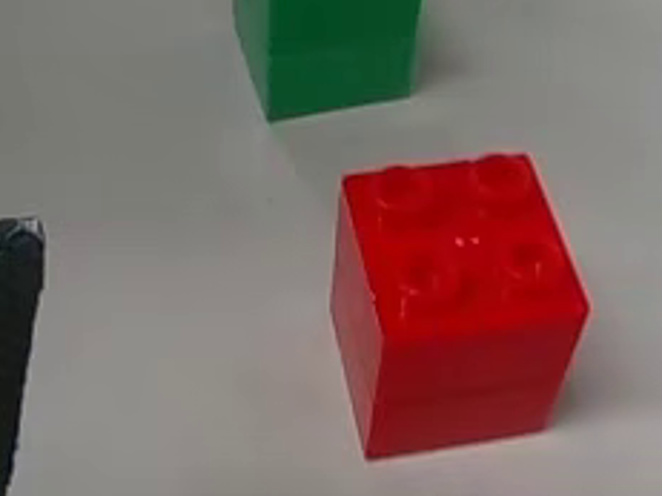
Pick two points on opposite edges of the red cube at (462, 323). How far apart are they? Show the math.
True size ≈ 4.3 cm
Edges: (436, 165), (482, 442)
Size in the image = √((482 − 436)² + (442 − 165)²) = 281 px
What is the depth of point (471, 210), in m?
0.162
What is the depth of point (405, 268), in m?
0.151
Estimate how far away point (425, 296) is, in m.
0.148
